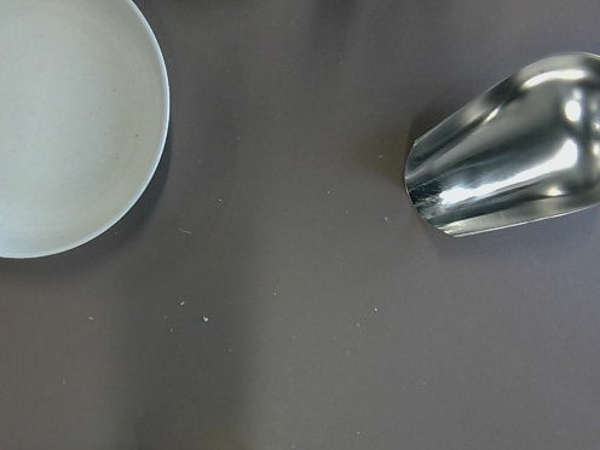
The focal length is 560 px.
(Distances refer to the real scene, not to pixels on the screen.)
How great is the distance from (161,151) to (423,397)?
0.810ft

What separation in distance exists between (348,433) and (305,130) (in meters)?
0.213

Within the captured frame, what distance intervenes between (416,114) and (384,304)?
13.3 centimetres

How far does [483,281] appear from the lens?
1.266 feet

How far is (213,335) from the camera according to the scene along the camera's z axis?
388 mm

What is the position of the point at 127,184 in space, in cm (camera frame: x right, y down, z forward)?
(-11.8, -2.8, 38.5)

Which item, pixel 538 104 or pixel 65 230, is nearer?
pixel 538 104

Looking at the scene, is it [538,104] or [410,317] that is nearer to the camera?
[538,104]

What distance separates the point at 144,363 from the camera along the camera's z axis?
389 millimetres

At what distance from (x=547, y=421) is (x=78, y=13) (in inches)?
16.91

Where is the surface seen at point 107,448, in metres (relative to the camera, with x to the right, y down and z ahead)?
(-0.135, 0.157, 0.389)

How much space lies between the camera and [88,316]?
1.277 feet

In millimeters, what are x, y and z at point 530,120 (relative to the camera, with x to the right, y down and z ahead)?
(147, -67, 357)

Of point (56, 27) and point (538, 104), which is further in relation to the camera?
point (56, 27)

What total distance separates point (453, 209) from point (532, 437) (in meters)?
0.169

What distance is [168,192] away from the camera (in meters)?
0.388

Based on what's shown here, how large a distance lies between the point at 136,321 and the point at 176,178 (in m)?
0.103

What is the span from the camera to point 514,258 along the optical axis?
38.5cm

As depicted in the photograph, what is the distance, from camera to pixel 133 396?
38.9 cm

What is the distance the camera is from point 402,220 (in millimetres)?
386

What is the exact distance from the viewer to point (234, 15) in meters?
0.386
